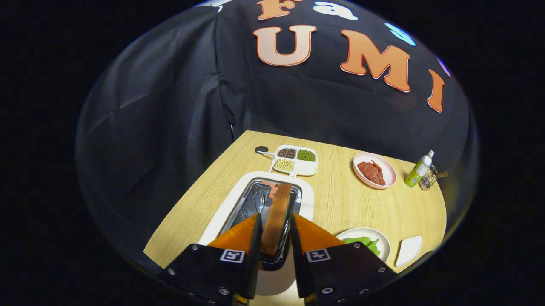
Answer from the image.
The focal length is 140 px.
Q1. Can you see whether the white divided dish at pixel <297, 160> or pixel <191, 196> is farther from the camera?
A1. The white divided dish at pixel <297, 160>

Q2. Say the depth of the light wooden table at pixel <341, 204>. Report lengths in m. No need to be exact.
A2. 0.34 m

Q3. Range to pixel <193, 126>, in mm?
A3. 673 mm

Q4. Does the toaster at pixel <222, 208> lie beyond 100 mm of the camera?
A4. Yes

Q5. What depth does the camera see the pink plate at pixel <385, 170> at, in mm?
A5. 441 mm

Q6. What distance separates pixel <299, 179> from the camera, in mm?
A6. 211 mm

